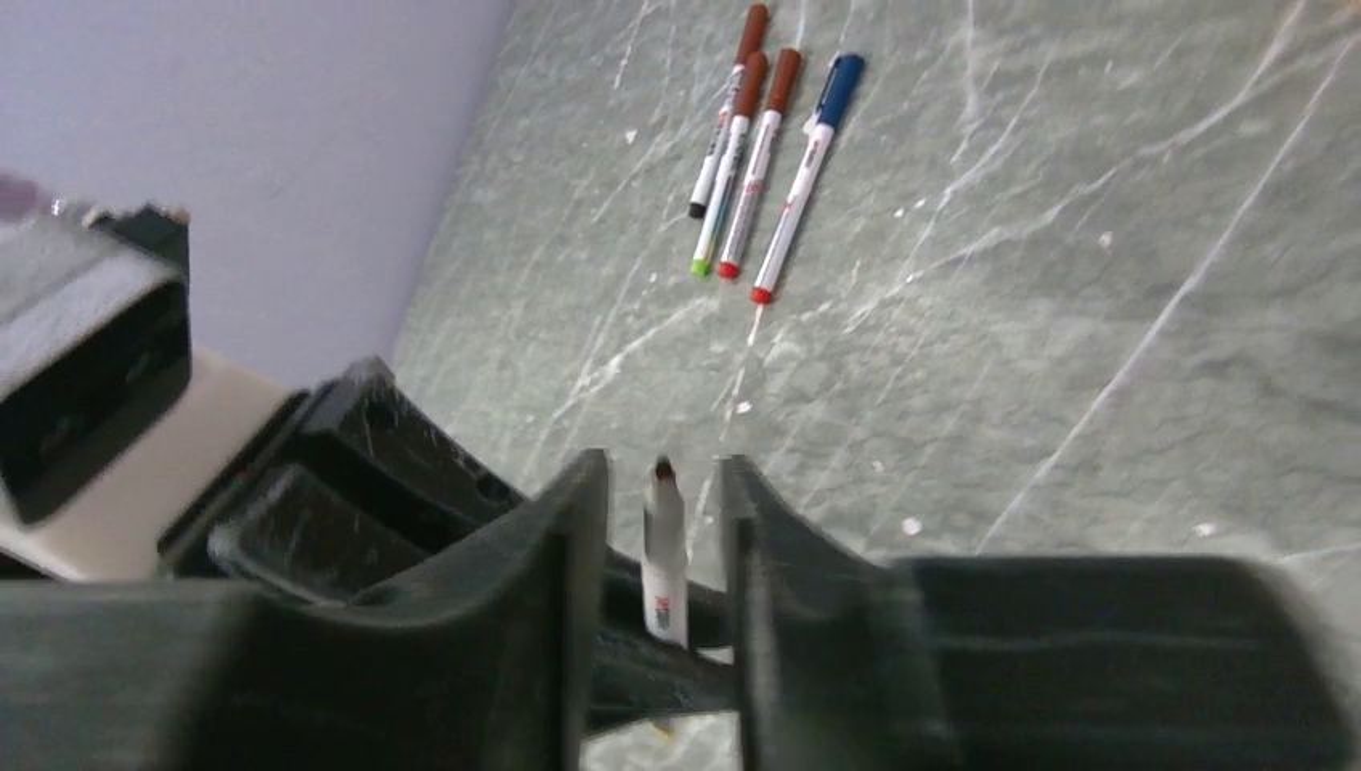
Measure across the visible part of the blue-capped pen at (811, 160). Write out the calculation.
Physical size ~ 14.0 cm
Endpoints: (758, 301), (853, 53)
Size in the image = sqrt((853 - 758)**2 + (301 - 53)**2) = 266 px
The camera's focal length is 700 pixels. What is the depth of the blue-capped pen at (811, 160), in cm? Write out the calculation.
Distance from the camera = focal length * physical size / size in the image = 700 * 14.0 / 266 = 36.8 cm
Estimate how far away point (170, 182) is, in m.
0.61
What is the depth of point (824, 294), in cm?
34.4
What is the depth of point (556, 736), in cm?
10.7
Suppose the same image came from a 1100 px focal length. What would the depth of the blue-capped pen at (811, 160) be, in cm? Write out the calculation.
Distance from the camera = focal length * physical size / size in the image = 1100 * 14.0 / 266 = 57.9 cm
